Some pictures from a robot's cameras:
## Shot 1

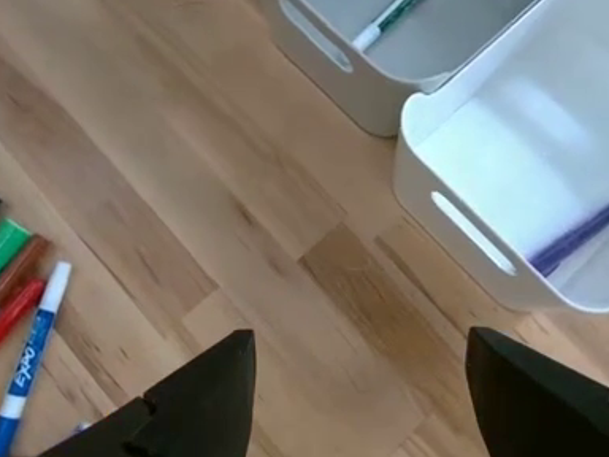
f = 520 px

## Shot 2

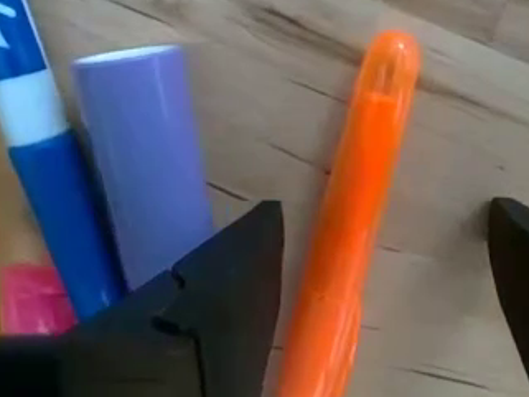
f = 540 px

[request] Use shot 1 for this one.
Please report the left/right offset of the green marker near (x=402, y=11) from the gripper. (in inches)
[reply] Right 1.7 in
